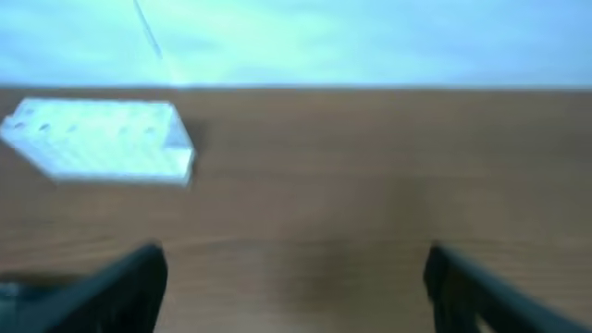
The rack seen at (102,139) sits 324 mm from the gripper's fingertips.
